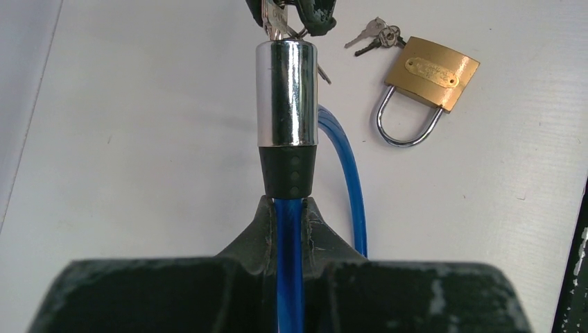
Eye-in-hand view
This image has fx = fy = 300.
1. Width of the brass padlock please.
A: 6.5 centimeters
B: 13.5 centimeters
A: 6.5 centimeters
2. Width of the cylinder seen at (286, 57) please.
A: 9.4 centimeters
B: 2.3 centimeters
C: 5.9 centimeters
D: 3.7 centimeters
B: 2.3 centimeters
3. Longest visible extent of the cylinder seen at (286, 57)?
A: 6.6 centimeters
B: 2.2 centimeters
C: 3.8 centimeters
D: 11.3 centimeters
C: 3.8 centimeters
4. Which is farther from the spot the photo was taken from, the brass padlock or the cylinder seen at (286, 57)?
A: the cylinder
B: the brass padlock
B: the brass padlock
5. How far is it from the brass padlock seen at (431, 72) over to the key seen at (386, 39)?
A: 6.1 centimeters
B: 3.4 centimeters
A: 6.1 centimeters
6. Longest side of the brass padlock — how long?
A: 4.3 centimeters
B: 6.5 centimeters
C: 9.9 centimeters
C: 9.9 centimeters
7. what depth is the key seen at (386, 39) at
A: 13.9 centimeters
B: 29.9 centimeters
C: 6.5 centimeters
B: 29.9 centimeters
